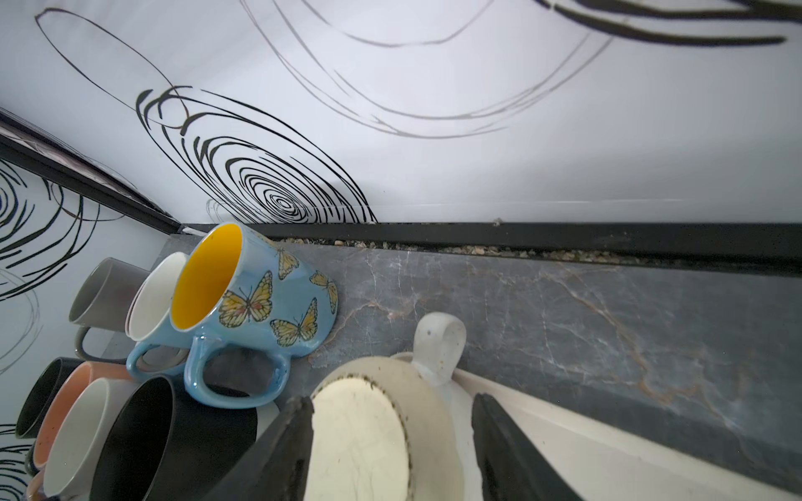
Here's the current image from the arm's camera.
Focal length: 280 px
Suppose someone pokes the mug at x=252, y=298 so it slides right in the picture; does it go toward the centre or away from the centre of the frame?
Toward the centre
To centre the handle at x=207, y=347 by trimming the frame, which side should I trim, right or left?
Right
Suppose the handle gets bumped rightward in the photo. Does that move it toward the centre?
Yes
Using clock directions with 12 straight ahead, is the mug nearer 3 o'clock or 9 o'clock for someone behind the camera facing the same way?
9 o'clock
